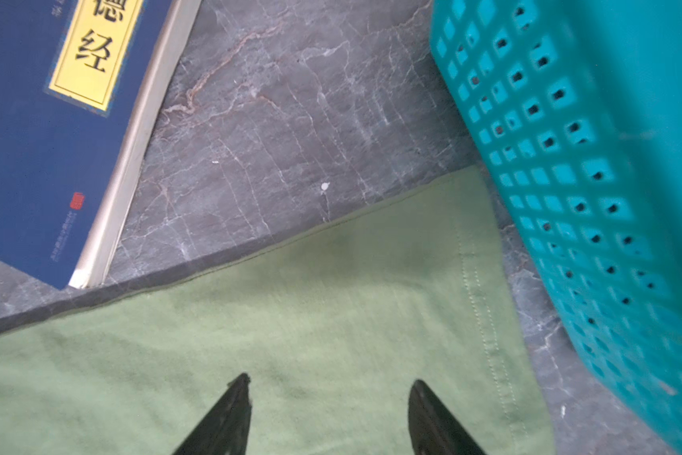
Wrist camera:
1. If the robot turned its wrist camera as little as possible so that the yellow label at x=92, y=62 ended up dead centre, would it turn left or right?
Left.
2. Suppose the teal plastic basket at x=605, y=186 gets nudged to the left in the picture; would it end up more centred?
Yes.
3. After the wrist spins the camera 180 degrees about its viewing axis, where does the teal plastic basket at x=605, y=186 appear, right or left?
Left.
